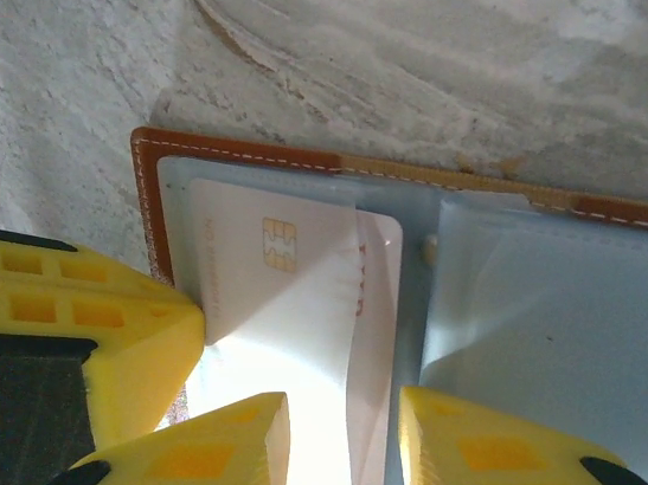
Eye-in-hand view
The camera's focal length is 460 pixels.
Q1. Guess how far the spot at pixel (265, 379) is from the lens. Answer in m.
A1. 0.116 meters.

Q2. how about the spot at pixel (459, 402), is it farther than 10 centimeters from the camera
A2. Nope.

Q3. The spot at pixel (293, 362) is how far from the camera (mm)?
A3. 109 millimeters.

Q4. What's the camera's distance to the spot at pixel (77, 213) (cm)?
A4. 14.6 centimeters.

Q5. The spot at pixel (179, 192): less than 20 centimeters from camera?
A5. Yep.

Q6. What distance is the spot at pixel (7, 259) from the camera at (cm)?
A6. 10.5 centimeters.

